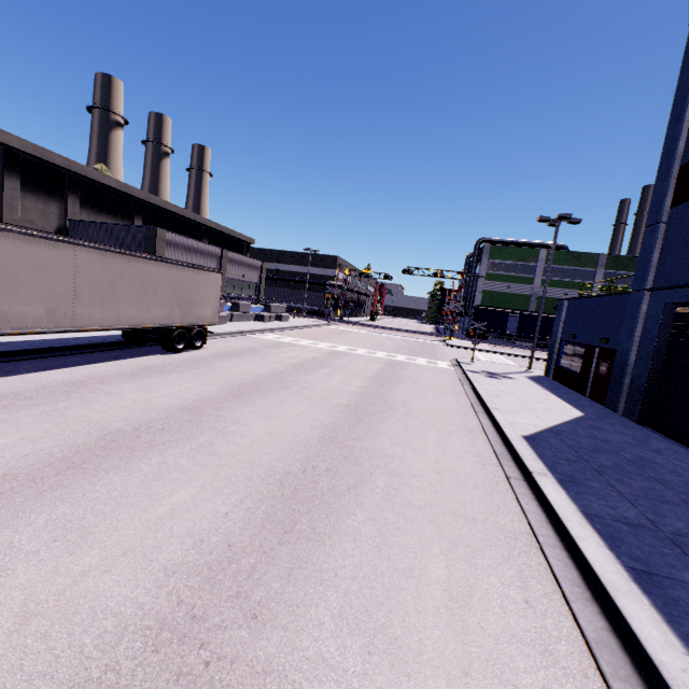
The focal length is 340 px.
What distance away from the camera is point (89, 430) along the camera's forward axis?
6941mm

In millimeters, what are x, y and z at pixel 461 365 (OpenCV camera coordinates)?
(7391, 1328, 21797)

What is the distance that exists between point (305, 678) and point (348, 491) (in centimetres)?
305

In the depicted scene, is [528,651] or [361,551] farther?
[361,551]

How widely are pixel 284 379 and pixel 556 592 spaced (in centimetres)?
1040

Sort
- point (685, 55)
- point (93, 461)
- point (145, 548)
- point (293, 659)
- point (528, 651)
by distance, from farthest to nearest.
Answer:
point (685, 55) > point (93, 461) > point (145, 548) > point (528, 651) > point (293, 659)

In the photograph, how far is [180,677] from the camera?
280 cm

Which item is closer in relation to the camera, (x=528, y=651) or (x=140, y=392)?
(x=528, y=651)

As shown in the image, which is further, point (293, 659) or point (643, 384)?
point (643, 384)

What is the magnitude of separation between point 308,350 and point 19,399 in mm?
14576

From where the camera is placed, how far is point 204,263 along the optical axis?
97.9 ft

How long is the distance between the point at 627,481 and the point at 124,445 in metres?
10.1

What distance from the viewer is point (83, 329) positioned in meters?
10.9

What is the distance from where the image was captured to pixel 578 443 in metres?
9.36

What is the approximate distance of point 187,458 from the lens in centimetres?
634

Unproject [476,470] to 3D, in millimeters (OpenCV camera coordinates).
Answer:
(2831, 2715, 7395)

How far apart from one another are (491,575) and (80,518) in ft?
17.5

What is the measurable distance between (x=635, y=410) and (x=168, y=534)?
1564 cm

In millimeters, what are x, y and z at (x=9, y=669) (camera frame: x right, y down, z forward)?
(-2637, 2552, 2709)

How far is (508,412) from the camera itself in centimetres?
1159

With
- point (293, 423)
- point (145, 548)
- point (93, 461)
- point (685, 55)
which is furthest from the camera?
point (685, 55)

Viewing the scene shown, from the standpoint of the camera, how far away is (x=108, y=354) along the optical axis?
1352cm

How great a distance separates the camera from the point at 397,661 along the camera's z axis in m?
3.16
